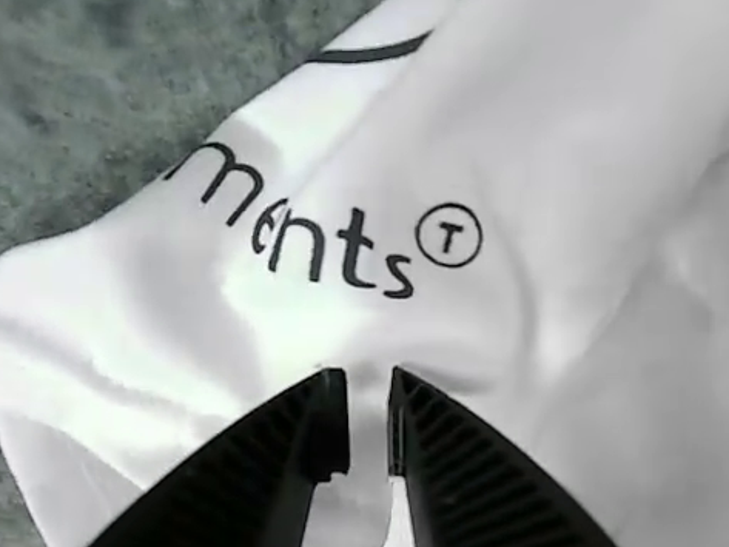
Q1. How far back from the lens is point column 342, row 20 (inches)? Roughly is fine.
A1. 6 inches

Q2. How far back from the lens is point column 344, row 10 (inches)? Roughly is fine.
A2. 6 inches

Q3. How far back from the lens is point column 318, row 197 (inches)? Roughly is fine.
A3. 6 inches

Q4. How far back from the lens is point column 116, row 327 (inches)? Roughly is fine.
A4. 6 inches

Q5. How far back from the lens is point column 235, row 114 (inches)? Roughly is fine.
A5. 6 inches

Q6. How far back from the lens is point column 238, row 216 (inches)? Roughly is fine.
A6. 6 inches

